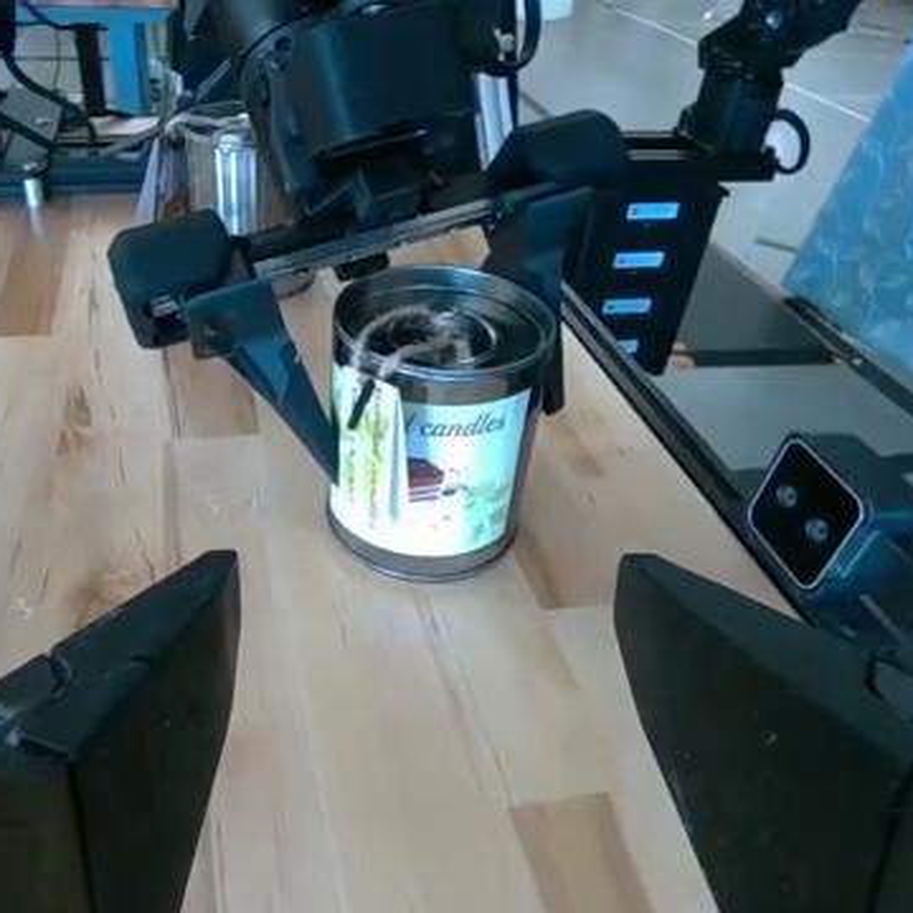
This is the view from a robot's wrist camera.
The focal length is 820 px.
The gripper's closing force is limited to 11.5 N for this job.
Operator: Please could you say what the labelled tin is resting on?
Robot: The labelled tin is resting on a wooden tabletop.
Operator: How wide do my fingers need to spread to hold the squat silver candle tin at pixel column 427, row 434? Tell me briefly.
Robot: About 7.0 cm.
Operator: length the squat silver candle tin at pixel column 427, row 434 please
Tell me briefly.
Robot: Roughly 11.3 cm.
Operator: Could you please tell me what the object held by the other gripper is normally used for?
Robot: Burning to give light or scent
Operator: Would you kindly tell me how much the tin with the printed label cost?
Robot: Can't tell the price from the photo
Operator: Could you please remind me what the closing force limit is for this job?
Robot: The closing force limit is 11.5 N.
